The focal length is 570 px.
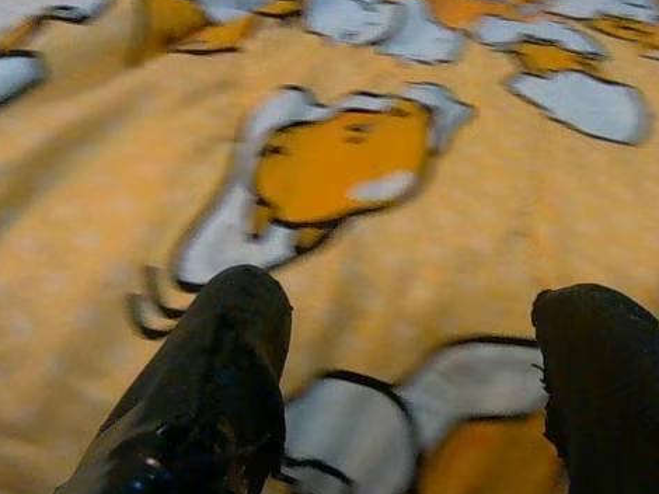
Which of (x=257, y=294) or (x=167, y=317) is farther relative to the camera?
(x=167, y=317)

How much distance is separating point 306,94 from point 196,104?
0.276ft

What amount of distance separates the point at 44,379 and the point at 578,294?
0.950 feet

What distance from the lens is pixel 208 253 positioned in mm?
336

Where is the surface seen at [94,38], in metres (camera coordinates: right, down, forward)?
(-0.163, -0.145, 0.405)

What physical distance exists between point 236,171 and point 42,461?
194mm

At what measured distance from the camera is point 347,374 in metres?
0.34

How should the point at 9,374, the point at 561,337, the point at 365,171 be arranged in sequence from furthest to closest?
1. the point at 365,171
2. the point at 9,374
3. the point at 561,337

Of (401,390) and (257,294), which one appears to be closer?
(257,294)

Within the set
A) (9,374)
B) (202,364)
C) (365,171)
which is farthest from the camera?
(365,171)

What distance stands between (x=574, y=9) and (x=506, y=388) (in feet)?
1.79

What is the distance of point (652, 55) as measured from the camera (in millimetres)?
598

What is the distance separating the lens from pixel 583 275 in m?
0.35

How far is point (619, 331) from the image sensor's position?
7.8 centimetres

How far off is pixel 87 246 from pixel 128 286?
0.108 feet

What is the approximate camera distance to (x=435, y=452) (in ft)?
1.18

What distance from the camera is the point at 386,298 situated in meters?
0.34

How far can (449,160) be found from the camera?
16.02 inches

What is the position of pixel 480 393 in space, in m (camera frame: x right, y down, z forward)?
(0.094, 0.091, 0.349)

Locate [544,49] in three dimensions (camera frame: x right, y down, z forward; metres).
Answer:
(0.222, -0.204, 0.570)

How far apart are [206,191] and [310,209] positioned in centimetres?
6.5

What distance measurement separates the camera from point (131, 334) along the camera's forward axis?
31.3 cm
